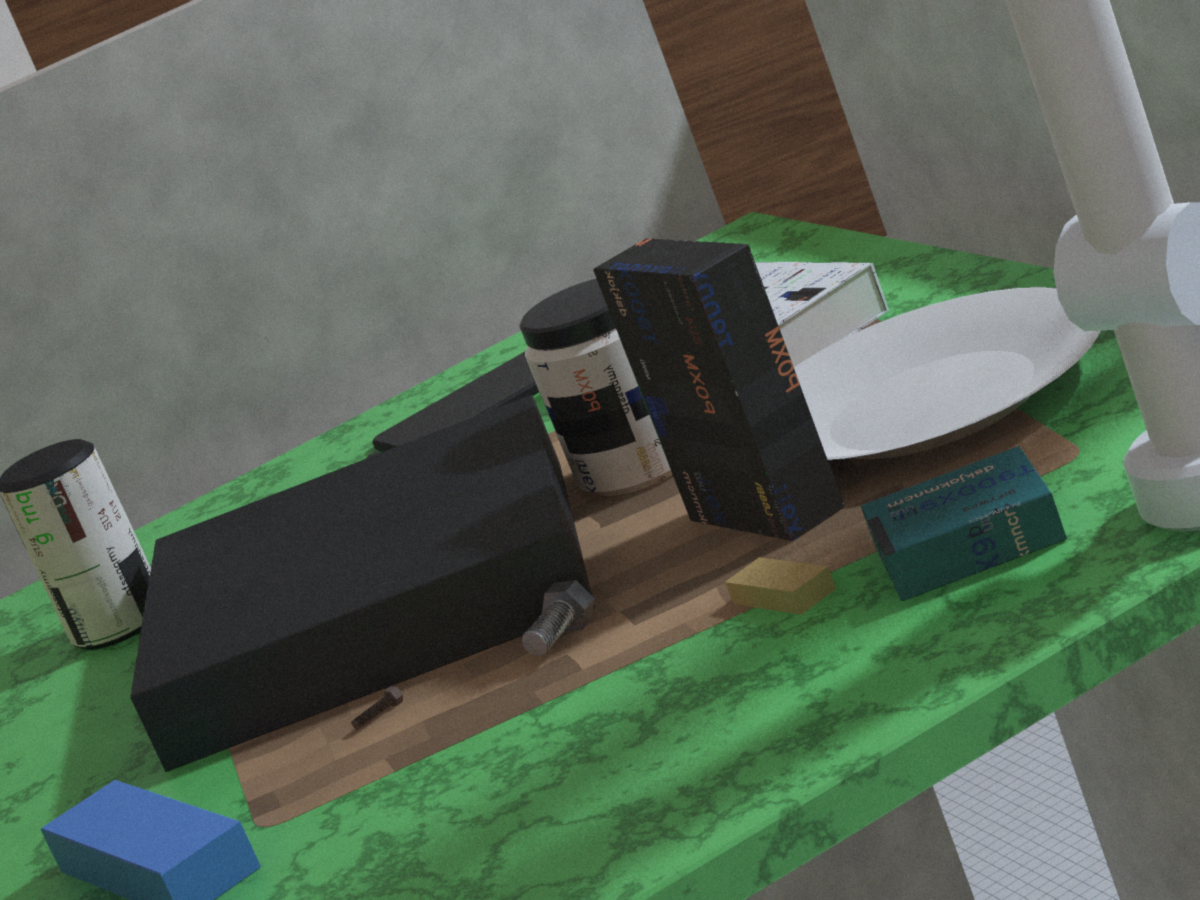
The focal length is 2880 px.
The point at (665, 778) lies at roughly 138 centimetres from the camera.
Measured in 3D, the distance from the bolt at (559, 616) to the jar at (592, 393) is 20 centimetres.
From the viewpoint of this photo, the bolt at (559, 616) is 156 centimetres away.
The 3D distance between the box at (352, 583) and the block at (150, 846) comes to 23 centimetres.
